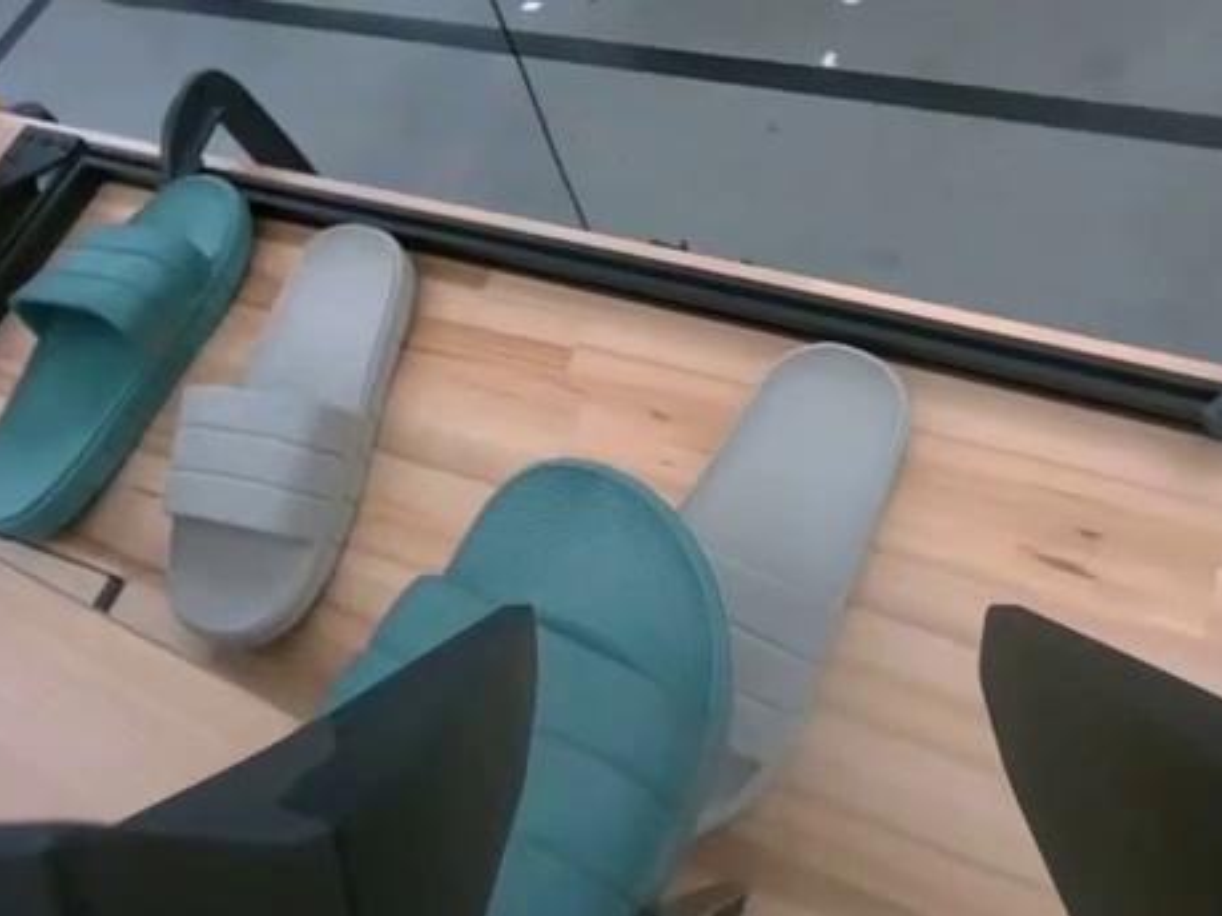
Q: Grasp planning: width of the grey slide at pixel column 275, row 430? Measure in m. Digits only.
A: 0.099
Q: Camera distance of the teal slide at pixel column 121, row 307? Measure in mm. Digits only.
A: 508
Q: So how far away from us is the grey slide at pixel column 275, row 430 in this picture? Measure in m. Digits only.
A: 0.447
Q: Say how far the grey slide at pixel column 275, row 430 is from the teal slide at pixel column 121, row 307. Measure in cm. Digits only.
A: 15.7
